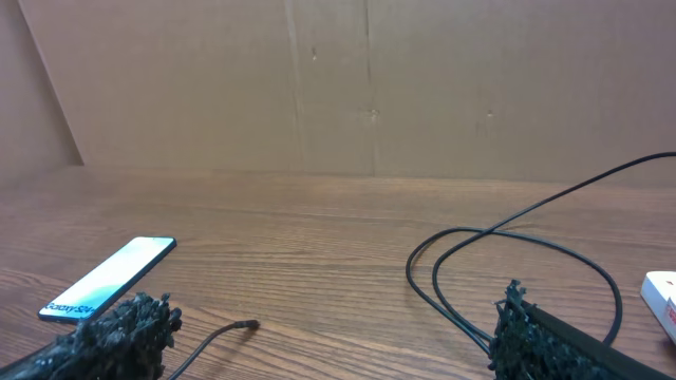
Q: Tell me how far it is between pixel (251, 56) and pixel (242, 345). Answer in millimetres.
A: 521 millimetres.
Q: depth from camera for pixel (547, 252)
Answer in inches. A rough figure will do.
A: 16 inches.
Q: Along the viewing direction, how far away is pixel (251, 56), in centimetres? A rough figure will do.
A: 65 centimetres.
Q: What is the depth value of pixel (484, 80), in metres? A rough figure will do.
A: 0.54 metres.
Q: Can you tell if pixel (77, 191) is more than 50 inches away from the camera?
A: No.
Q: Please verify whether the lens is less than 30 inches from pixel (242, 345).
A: Yes.
